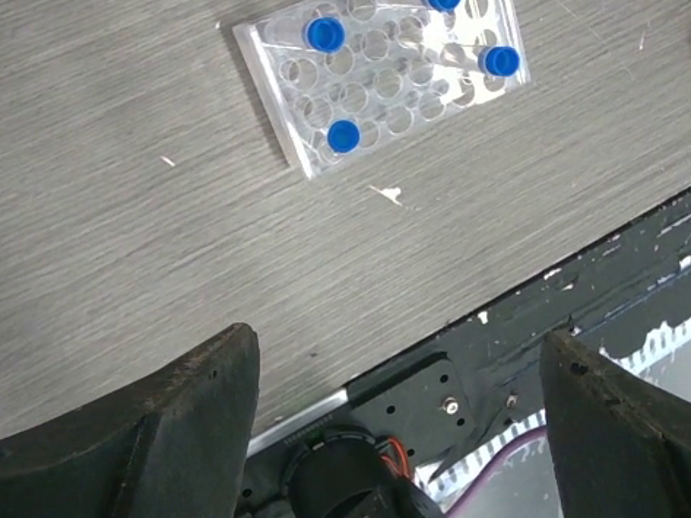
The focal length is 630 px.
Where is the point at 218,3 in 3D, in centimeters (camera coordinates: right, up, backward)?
(-5.9, 12.0, -30.2)

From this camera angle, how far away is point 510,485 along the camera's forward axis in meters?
0.468

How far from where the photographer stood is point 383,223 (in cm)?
36.7

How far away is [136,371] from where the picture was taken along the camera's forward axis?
0.349 meters

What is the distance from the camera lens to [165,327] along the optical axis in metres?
0.346

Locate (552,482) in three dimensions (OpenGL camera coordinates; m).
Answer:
(0.164, -0.177, -0.483)

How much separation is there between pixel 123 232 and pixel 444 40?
0.612 feet

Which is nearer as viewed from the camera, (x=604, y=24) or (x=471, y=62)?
(x=471, y=62)

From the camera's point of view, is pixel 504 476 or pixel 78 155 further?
pixel 504 476

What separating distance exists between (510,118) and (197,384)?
0.310 m

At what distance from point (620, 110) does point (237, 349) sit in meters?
0.350

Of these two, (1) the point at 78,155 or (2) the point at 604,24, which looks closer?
(1) the point at 78,155

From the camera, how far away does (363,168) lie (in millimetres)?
352

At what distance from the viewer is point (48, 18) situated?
284 millimetres

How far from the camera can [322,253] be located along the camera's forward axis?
1.185 ft

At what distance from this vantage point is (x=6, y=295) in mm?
316

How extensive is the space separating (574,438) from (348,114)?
22.5 centimetres
